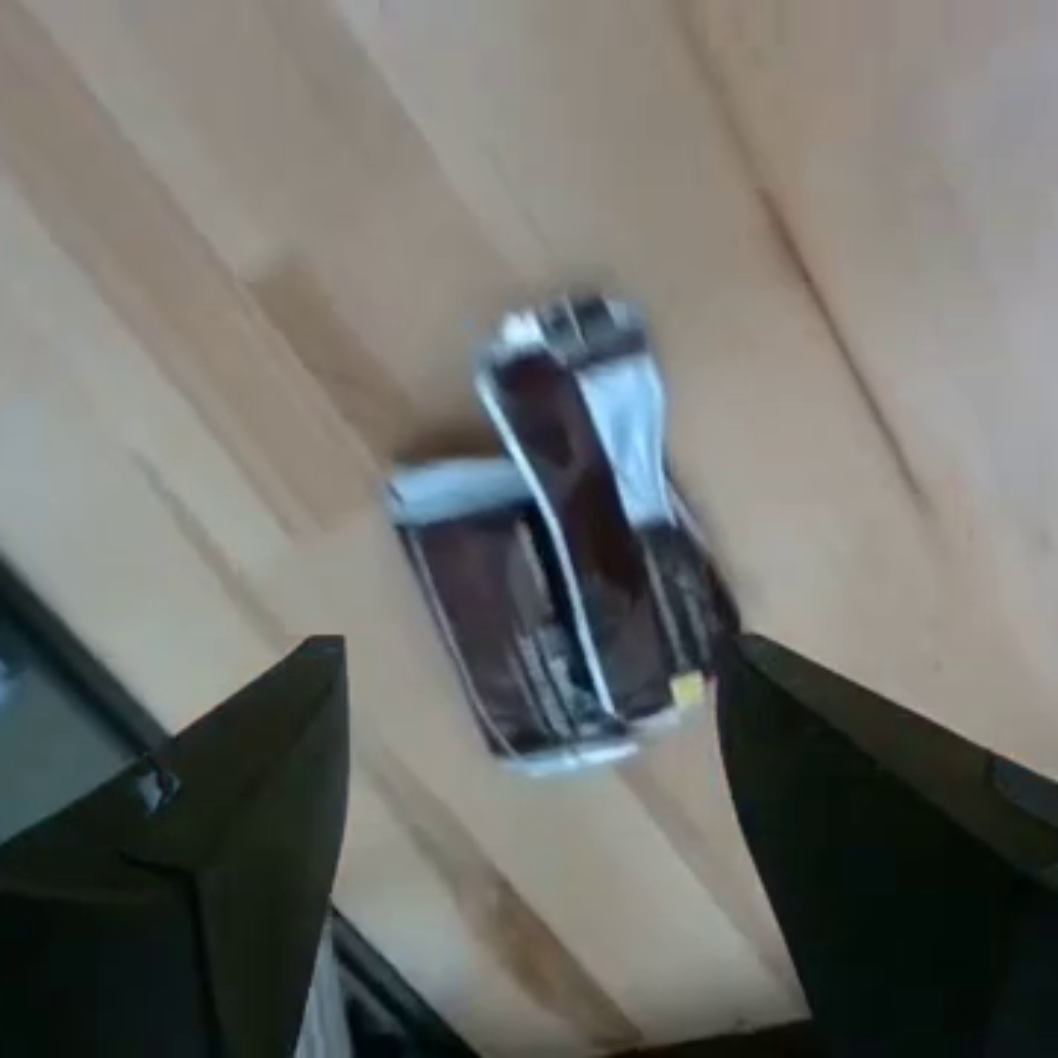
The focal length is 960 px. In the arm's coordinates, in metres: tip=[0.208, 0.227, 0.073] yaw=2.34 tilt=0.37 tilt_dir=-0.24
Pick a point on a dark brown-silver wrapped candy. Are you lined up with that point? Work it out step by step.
Dark brown-silver wrapped candy: pixel (568, 545)
Where the gripper would land: (653, 446)
Gap right in the picture ≈ -0.013 m
Gap up in the picture ≈ -0.021 m
Picture right, in the arm's axes = (cos(yaw), sin(yaw)) = (cos(2.34), sin(2.34)) = (-0.696, 0.718)
Picture up, in the arm's axes = (-sin(yaw), cos(yaw)) = (-0.718, -0.696)
Move = gap right × picture right + gap up × picture up = -0.013 × (-0.696, 0.718) + (-0.021) × (-0.718, -0.696) = (0.024, 0.005) m
New position = tip + move = (0.208, 0.227) + (0.024, 0.005) = (0.232, 0.232) m
Length of the move = √(0.024² + 0.005²) = 0.025 m
Lined up (within 0.02 m)? 0.025 ≥ 0.02, so no
